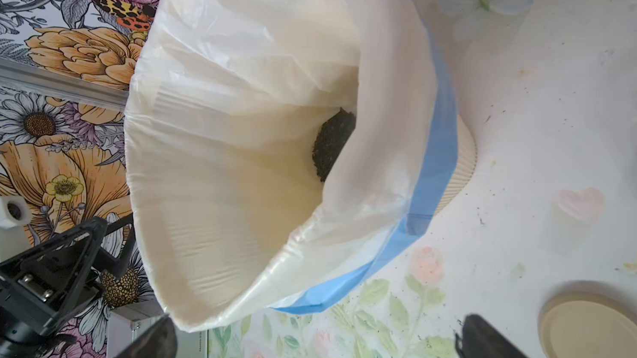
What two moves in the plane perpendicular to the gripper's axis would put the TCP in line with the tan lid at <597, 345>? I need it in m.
You'd move 0.262 m to the right and 0.175 m down.
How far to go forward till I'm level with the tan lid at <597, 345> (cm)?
About 11.0 cm, forward only.
